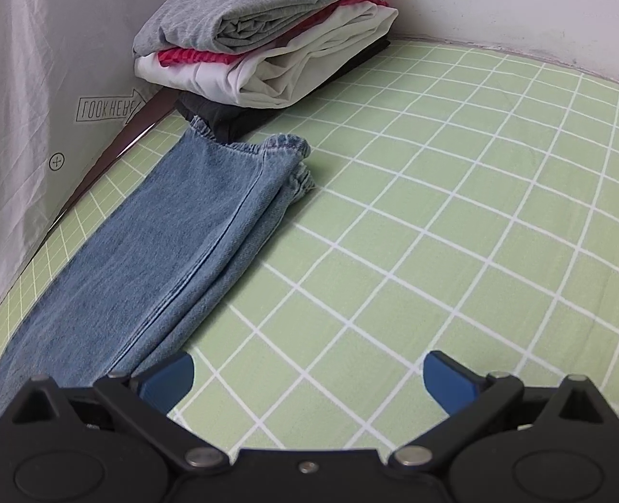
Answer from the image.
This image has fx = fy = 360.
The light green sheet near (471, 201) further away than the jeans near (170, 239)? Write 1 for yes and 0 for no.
0
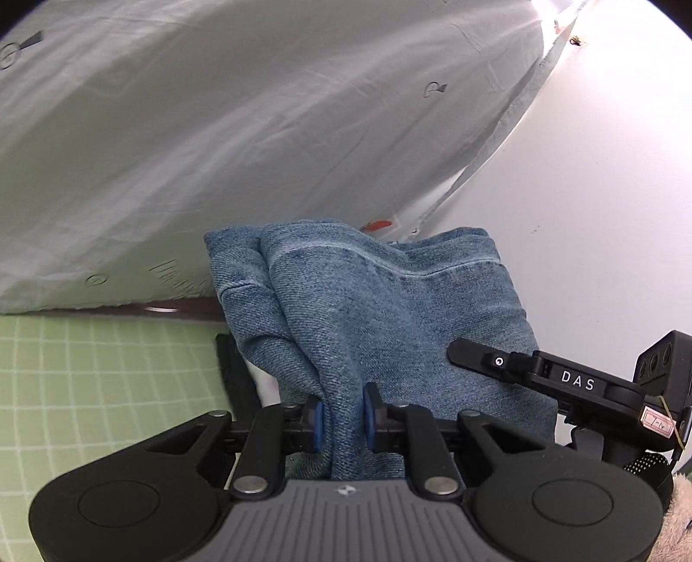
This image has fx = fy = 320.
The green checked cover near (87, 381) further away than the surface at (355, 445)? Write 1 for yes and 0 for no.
1
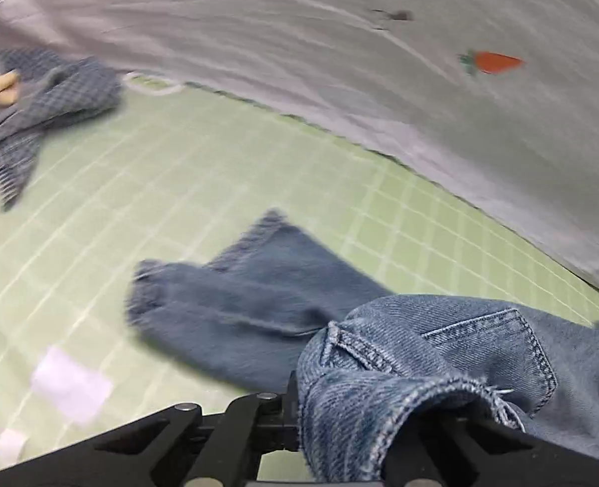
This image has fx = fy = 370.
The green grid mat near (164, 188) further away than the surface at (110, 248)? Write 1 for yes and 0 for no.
1
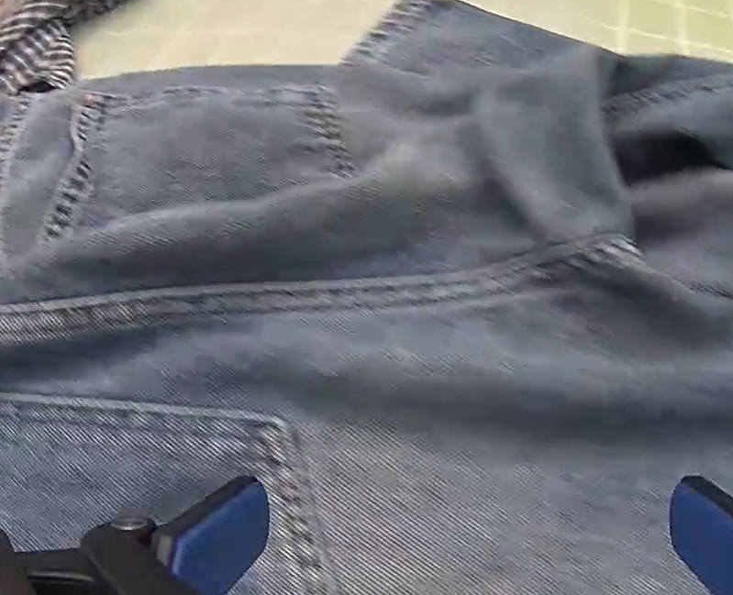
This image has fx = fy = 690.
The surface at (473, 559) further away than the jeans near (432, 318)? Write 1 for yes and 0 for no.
0
